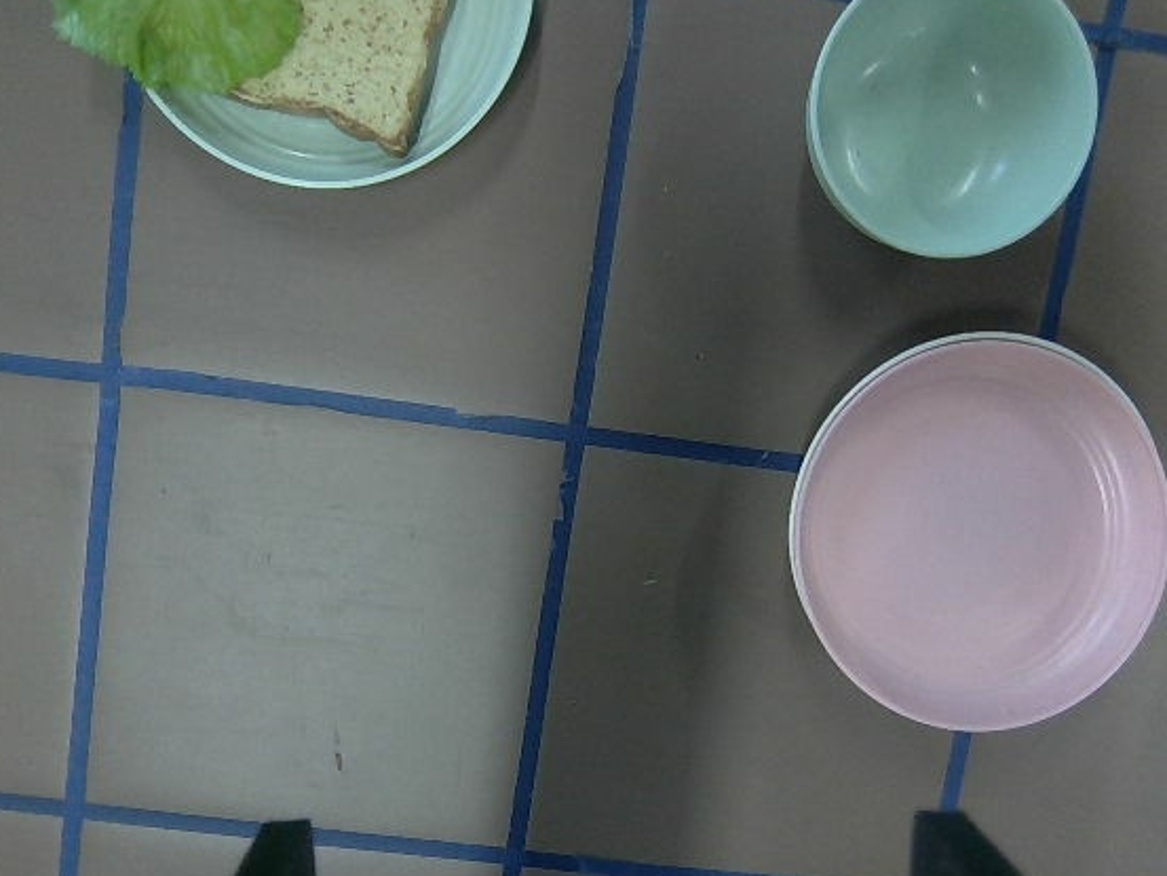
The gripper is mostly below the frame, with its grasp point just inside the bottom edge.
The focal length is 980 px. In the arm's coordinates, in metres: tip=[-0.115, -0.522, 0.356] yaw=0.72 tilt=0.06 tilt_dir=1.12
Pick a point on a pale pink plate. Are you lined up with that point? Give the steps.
Pale pink plate: pixel (982, 520)
Going straight down, the gripper lands at: (523, 533)
Gap right in the image ≈ 0.249 m
Gap up in the image ≈ 0.001 m
Image right, in the arm's axes = (cos(yaw), sin(yaw)) = (cos(0.72), sin(0.72)) = (0.752, 0.659)
Image up, in the arm's axes = (-sin(yaw), cos(yaw)) = (-0.659, 0.752)
Move = gap right × image right + gap up × image up = 0.249 × (0.752, 0.659) + 0.001 × (-0.659, 0.752) = (0.187, 0.165) m
New position = tip + move = (-0.115, -0.522) + (0.187, 0.165) = (0.072, -0.357) m
Distance to move = √(0.187² + 0.165²) = 0.249 m
Lined up (within 0.02 m)? 0.249 ≥ 0.02, so no
